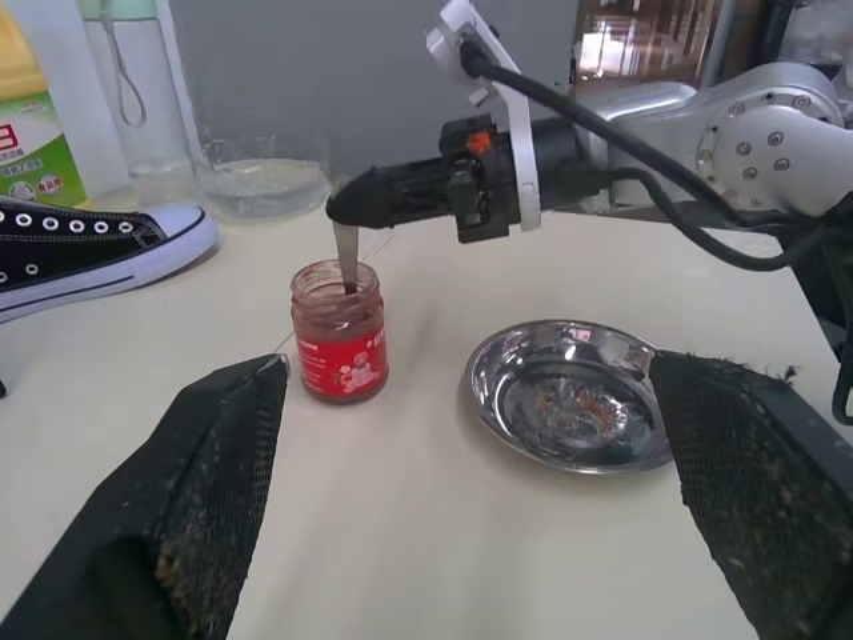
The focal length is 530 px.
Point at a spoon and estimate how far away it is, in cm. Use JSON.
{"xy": [348, 260], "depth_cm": 30.7}
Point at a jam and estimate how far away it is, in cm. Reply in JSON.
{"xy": [343, 358], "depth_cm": 31.0}
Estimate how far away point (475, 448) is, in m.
0.304
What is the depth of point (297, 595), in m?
0.231
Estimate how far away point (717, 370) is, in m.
0.083
